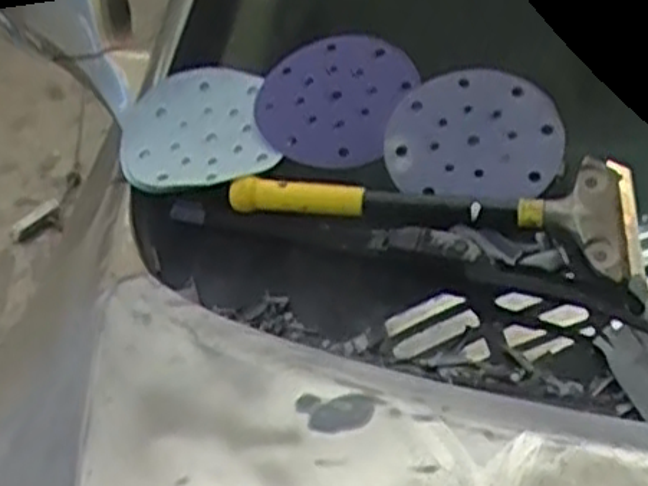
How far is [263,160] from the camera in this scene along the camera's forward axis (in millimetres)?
718

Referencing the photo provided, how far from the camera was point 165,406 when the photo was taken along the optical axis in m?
0.557

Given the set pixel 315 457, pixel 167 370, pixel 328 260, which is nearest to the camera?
pixel 315 457

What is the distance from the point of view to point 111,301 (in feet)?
2.258

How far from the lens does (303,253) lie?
70.2cm

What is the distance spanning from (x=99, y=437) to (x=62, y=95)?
202.3 cm

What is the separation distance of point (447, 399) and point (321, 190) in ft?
0.758

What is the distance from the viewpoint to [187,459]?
51.3 centimetres

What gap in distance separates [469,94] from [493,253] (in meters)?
0.150

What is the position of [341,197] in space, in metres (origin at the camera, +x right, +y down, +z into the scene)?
(0.014, -0.036, 0.696)

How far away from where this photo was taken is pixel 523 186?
2.265ft

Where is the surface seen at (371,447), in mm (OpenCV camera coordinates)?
(27, 117, 508)

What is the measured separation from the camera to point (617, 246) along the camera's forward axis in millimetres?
651

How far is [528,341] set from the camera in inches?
24.73

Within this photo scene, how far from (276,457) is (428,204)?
0.263 m

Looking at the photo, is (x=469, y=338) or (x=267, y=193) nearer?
(x=469, y=338)

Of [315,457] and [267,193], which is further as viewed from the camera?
[267,193]

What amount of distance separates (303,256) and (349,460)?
231 millimetres

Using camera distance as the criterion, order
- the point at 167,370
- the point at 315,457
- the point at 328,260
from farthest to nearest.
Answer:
the point at 328,260, the point at 167,370, the point at 315,457

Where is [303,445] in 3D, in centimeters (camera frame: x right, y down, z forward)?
(-1.2, 11.7, 51.3)

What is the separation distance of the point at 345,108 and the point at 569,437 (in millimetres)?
350

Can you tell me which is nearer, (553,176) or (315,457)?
(315,457)

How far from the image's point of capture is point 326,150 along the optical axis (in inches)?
28.46
